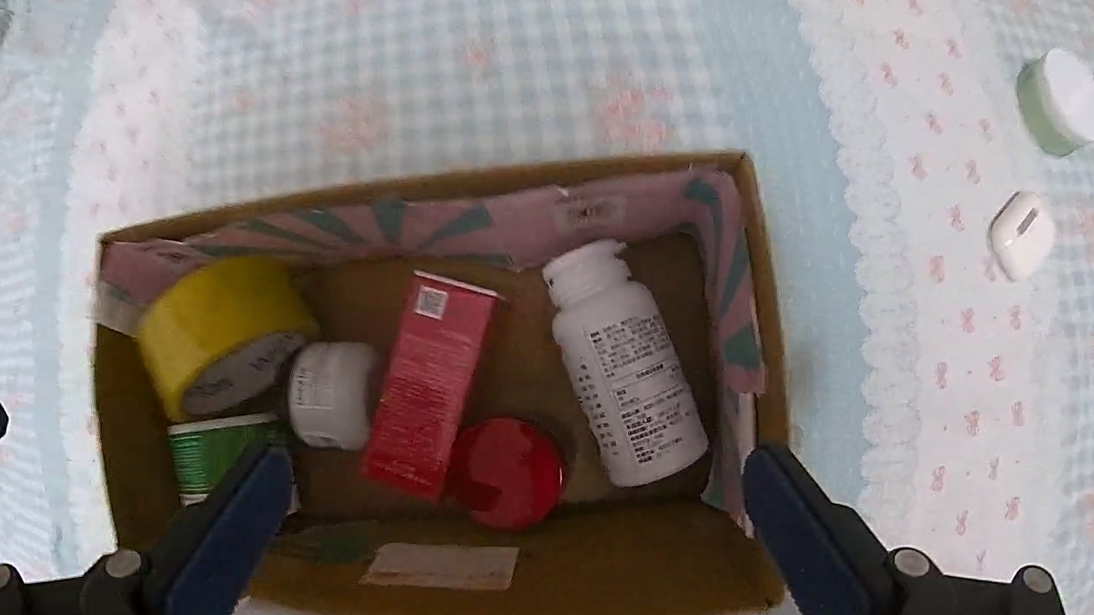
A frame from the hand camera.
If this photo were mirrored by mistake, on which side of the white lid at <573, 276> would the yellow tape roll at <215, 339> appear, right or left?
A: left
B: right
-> B
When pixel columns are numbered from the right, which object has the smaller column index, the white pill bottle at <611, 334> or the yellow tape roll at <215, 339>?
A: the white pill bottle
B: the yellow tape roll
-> A
